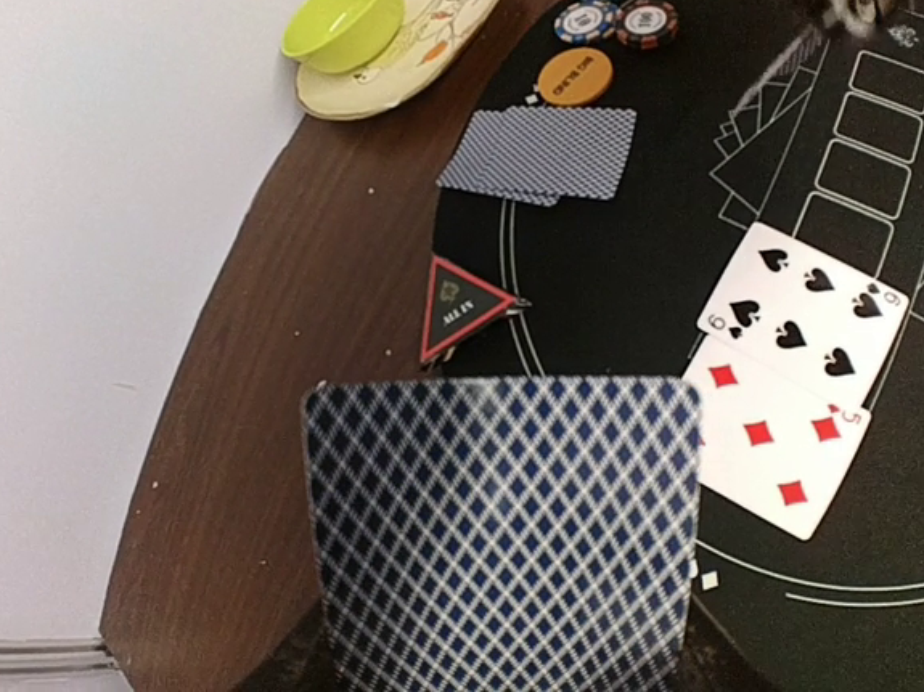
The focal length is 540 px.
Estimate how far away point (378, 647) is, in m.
0.068
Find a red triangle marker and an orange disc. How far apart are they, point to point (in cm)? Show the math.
Red triangle marker: pixel (463, 302), depth ≈ 28.6 cm
Orange disc: pixel (574, 77), depth ≈ 31.0 cm
Gap in the image plane ≈ 15.6 cm
Depth gap = 31.0 - 28.6 = 2.4 cm
Distance = √(gap in the image plane² + depth gap²) = √(15.6² + 2.4²) = 15.8 cm
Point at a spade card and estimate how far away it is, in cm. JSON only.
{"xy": [788, 305], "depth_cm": 22.1}
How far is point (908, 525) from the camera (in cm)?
17.2
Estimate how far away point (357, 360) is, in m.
0.324
